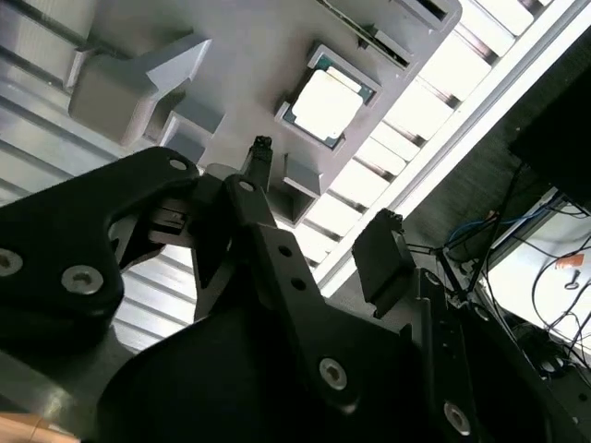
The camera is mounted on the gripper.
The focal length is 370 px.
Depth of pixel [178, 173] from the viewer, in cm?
Somewhere near 10.3 cm.

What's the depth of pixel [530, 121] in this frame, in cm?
Roughly 113.6 cm.

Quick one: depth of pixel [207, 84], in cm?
I'd say 28.1 cm.

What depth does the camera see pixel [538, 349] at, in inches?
Its depth is about 63.6 in.

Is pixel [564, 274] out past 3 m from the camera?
Nope

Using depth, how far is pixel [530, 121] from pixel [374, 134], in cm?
109.4 cm

